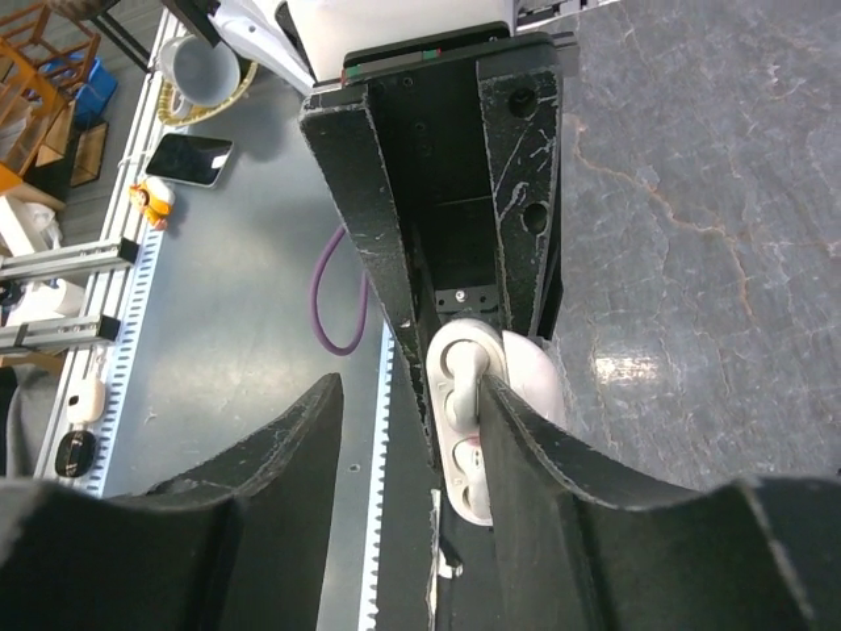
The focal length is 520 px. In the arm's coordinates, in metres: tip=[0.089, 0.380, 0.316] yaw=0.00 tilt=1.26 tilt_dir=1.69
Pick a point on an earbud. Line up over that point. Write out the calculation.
Earbud: at (463, 379)
Going straight down, the gripper lands at: (427, 397)
Gap right in the image: about 0.013 m
Gap up in the image: about 0.004 m
Image right, in the arm's axes = (cos(yaw), sin(yaw)) = (cos(0.00), sin(0.00)) = (1.000, 0.000)
Image up, in the arm's axes = (-sin(yaw), cos(yaw)) = (0.000, 1.000)
Move = gap right * image right + gap up * image up = 0.013 * (1.000, 0.000) + 0.004 * (0.000, 1.000) = (0.013, 0.004) m
New position = tip + move = (0.089, 0.380) + (0.013, 0.004) = (0.102, 0.384) m
Distance to move = sqrt(0.013^2 + 0.004^2) = 0.014 m
Lined up already (within 0.02 m)? 0.014 < 0.02, so yes
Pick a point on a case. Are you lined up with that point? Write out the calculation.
Case: at (460, 460)
Going straight down, the gripper lands at: (427, 397)
Gap right in the image: about 0.008 m
Gap up in the image: about -0.018 m
Image right, in the arm's axes = (cos(yaw), sin(yaw)) = (cos(0.00), sin(0.00)) = (1.000, 0.000)
Image up, in the arm's axes = (-sin(yaw), cos(yaw)) = (0.000, 1.000)
Move = gap right * image right + gap up * image up = 0.008 * (1.000, 0.000) + (-0.018) * (0.000, 1.000) = (0.008, -0.018) m
New position = tip + move = (0.089, 0.380) + (0.008, -0.018) = (0.097, 0.362) m
Distance to move = sqrt(0.008^2 + (-0.018)^2) = 0.01970 m
Lined up (within 0.02 m)? 0.01970 < 0.02, so yes
